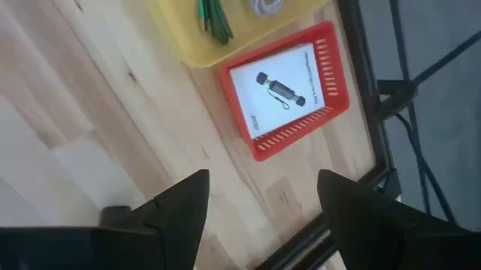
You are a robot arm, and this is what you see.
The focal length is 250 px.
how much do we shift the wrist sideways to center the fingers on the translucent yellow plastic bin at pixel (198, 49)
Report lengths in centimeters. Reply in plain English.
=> Roughly 6.0 centimeters to the left.
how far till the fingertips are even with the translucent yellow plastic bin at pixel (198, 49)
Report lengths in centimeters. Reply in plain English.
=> Looks like 19.7 centimeters.
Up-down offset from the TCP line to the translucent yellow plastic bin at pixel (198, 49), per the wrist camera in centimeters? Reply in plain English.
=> A correction of 5.0 centimeters up.
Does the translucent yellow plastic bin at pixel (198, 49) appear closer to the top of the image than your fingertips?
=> Yes.
